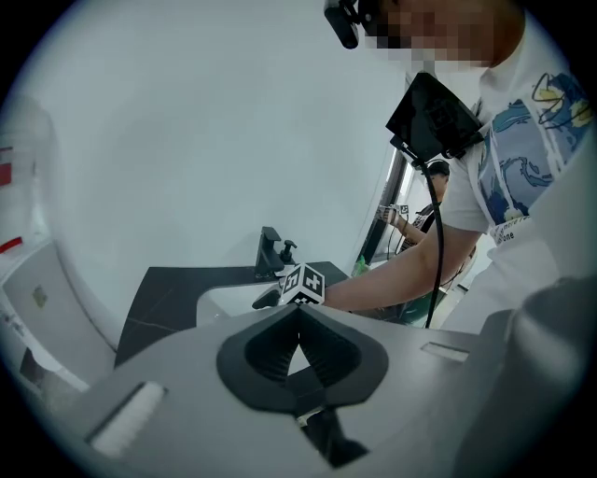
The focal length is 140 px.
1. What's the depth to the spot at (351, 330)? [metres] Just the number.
0.066
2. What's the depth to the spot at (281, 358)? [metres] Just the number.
0.078
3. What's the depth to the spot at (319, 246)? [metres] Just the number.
0.693
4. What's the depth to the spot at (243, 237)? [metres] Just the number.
0.485
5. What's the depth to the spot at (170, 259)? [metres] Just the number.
0.372
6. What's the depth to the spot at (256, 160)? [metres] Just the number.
0.402
